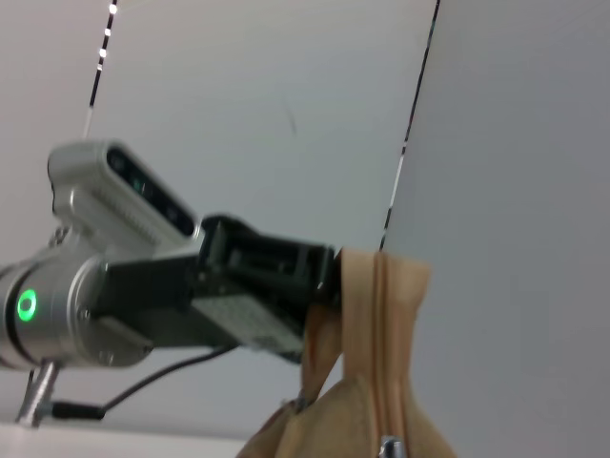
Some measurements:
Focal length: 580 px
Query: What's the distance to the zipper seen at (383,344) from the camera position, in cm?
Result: 19.0 centimetres
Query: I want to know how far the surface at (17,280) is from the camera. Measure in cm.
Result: 29.3 centimetres
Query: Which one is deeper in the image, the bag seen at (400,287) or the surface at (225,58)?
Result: the surface at (225,58)
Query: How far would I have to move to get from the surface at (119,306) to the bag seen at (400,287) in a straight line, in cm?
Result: 13.1 centimetres
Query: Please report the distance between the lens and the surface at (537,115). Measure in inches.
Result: 24.2 inches
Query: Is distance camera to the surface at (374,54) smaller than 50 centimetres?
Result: no
